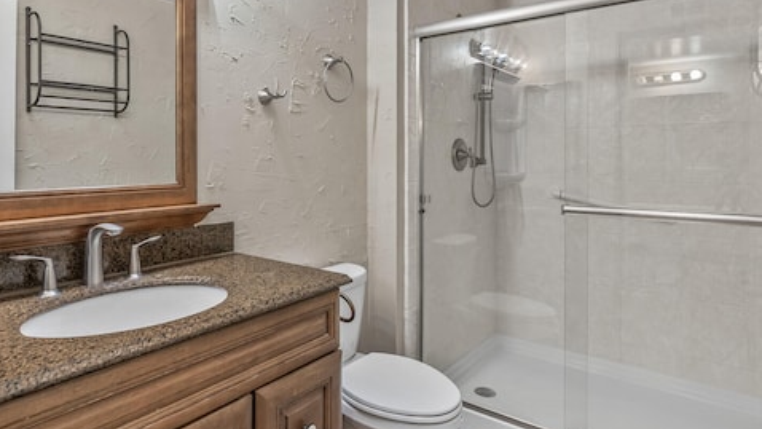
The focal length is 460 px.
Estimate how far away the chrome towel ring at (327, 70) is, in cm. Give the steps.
Edges: (337, 55), (337, 103)
True size ~ 20.9 cm
Size in the image = 103 - 55 = 48 px
Depth = focal length * true size / size in the image = 460 * 20.9 / 48 = 200.3 cm
